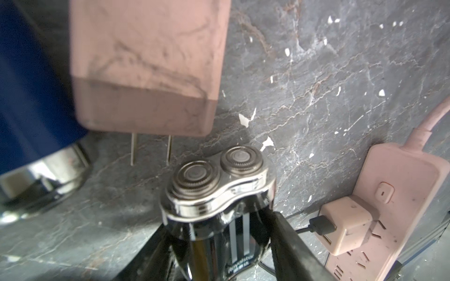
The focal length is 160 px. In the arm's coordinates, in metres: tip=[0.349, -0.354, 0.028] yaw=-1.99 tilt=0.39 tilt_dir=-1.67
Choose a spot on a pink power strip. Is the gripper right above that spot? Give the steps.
Pink power strip: at (402, 177)
Where the gripper would land: (224, 223)
Error right in the picture: about 0.153 m
Error up in the picture: about 0.004 m
Picture right, in the arm's axes = (cos(yaw), sin(yaw)) = (cos(-1.99), sin(-1.99)) = (-0.407, -0.913)
Picture up, in the arm's axes = (-sin(yaw), cos(yaw)) = (0.913, -0.407)
Move = error right * picture right + error up * picture up = 0.153 * (-0.407, -0.913) + 0.004 * (0.913, -0.407) = (-0.059, -0.141) m
Goal = tip + move = (0.349, -0.354) + (-0.059, -0.141) = (0.290, -0.495) m
Length of the move = sqrt((-0.059)^2 + (-0.141)^2) = 0.153 m
Lined up (within 0.02 m)? 0.153 >= 0.02, so no
